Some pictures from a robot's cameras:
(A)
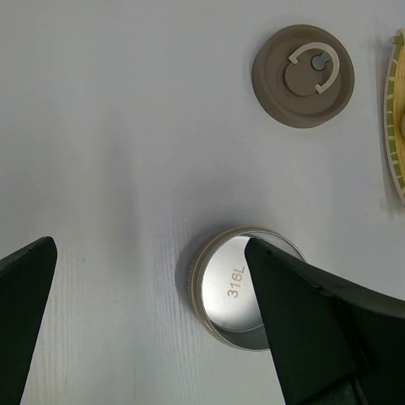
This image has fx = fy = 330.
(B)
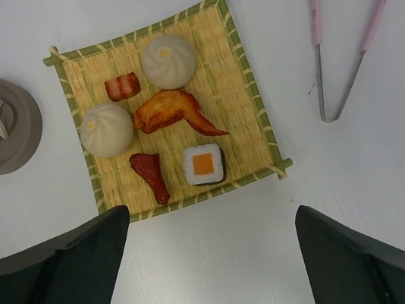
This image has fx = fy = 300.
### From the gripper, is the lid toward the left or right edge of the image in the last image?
left

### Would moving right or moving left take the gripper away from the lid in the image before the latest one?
left

